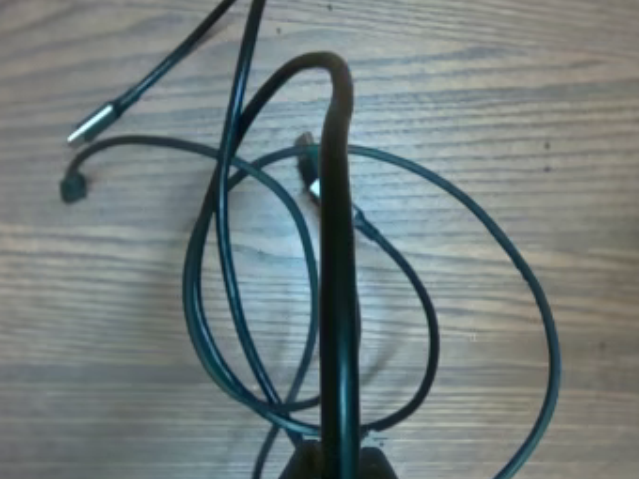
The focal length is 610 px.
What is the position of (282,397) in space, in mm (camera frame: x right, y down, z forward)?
(-20, 88, 338)

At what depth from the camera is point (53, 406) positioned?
1.054 ft

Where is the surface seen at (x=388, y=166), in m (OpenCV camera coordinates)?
(0.040, -0.042, 0.355)

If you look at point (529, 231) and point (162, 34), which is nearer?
point (162, 34)

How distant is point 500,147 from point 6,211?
10.93 inches

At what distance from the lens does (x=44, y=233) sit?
0.326m

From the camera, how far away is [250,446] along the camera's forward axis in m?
0.335

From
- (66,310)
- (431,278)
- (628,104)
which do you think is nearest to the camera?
(66,310)

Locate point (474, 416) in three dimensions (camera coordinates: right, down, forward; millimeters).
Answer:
(92, 105, 355)

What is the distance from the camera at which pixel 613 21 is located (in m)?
0.382

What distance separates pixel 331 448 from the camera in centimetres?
8.5

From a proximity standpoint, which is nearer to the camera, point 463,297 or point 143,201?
point 143,201

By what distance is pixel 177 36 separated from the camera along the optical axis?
0.341 metres

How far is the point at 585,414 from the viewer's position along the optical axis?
0.365m

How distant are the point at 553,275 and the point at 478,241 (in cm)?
5.3

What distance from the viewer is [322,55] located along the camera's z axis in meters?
0.344

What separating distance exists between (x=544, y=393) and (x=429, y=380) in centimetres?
7.4

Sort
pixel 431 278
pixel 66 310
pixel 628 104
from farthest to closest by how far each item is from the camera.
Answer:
pixel 628 104, pixel 431 278, pixel 66 310

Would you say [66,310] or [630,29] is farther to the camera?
[630,29]

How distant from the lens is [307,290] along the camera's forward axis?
0.344 metres

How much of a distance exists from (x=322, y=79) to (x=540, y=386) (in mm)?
224

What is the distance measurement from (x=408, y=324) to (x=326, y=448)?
0.893ft

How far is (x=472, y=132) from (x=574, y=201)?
0.078 meters
